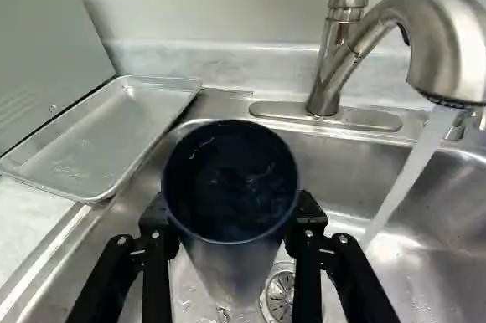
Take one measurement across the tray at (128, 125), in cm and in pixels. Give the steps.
Physical size ≈ 33.9 cm
Edge pixels: (39, 188), (195, 78)
Size in pixels = √((195 - 39)² + (188 - 78)²) = 191 px
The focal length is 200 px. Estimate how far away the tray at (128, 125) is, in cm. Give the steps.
Depth = focal length · physical size / size in pixels = 200 · 33.9 / 191 = 35.5 cm
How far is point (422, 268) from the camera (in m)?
0.352
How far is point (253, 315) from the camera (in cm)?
33.8
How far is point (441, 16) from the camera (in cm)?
11.2
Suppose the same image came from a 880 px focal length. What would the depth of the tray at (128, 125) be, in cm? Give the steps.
Depth = focal length · physical size / size in pixels = 880 · 33.9 / 191 = 156.2 cm
